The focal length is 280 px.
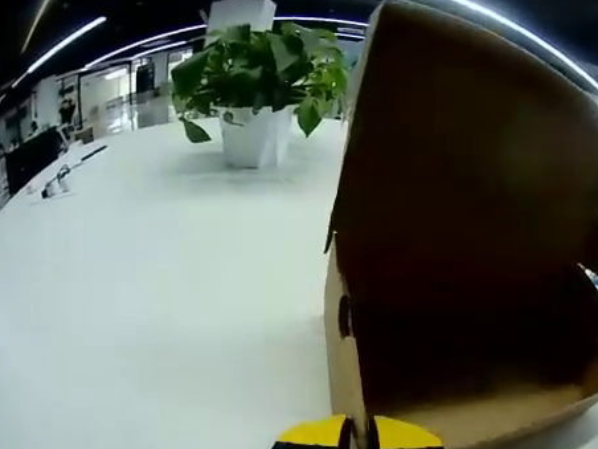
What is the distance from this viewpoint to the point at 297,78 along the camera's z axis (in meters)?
0.446

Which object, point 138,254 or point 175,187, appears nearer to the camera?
point 138,254

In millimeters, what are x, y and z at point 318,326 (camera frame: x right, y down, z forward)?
(16, 92, 240)

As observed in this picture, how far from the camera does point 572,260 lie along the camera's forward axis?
19.1 centimetres

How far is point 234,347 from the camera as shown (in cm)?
21.9

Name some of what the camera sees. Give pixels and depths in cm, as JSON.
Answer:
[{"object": "cardboard shoe box", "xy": [480, 394], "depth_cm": 16.3}]

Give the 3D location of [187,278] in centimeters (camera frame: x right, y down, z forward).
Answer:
(-12.6, 5.3, 29.0)

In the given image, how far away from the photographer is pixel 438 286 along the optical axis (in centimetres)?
21.7

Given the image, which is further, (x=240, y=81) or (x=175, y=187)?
(x=175, y=187)

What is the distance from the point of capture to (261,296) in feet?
0.886

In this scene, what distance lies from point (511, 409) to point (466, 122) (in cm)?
23.2

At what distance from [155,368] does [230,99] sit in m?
0.400

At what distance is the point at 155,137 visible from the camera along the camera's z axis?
2.758ft

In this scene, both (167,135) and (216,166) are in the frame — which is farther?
(167,135)

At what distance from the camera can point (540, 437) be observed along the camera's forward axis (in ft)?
0.384

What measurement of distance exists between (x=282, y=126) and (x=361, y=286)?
39.7 centimetres

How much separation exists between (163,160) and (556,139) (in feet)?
2.353

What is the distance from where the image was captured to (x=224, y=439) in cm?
15.1
